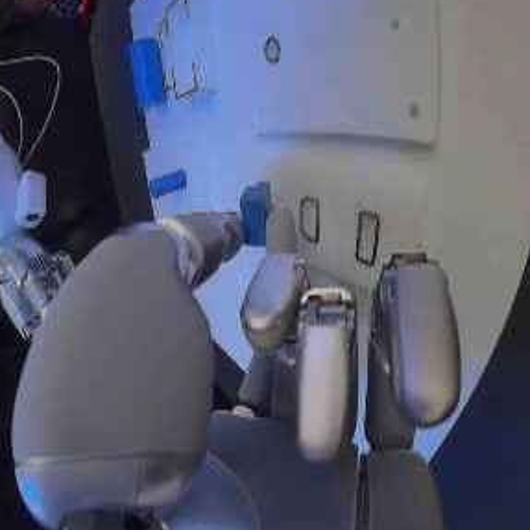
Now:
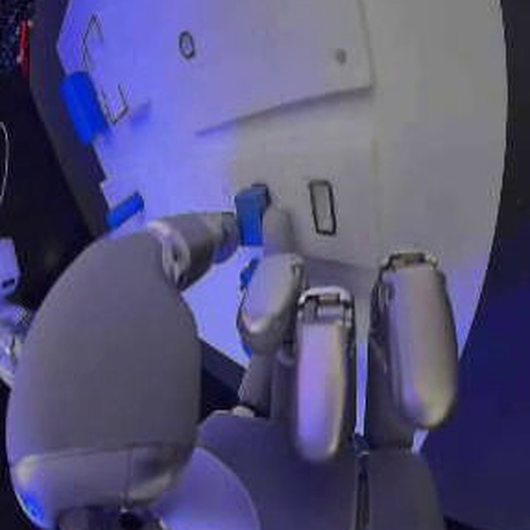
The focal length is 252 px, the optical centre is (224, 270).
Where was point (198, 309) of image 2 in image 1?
[210, 309]
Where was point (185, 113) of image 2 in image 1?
[253, 111]
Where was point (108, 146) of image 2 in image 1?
[161, 118]
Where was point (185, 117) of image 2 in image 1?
[252, 115]
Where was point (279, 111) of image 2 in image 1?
[345, 140]
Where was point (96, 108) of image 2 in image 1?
[161, 78]
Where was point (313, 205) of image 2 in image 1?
[358, 233]
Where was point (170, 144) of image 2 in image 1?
[229, 136]
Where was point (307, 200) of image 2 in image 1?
[354, 227]
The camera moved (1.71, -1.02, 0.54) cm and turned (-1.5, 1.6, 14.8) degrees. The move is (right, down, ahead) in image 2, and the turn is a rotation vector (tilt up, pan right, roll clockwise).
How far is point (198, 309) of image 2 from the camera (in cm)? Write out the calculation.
Match in image 1: (210, 309)
Lens distortion: too large to triangulate
Depth by eye ≈ 31.8 cm
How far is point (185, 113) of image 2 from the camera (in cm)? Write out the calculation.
Match in image 1: (253, 111)
Lens distortion: too large to triangulate
Depth by eye ≈ 14.7 cm
